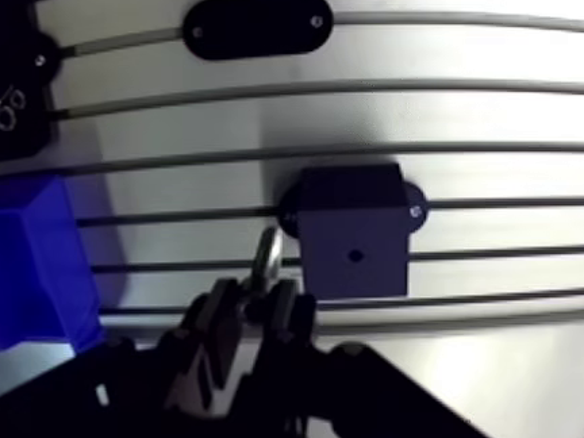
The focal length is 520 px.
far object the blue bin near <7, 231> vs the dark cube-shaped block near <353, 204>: the blue bin
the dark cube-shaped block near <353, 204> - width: 73 millimeters
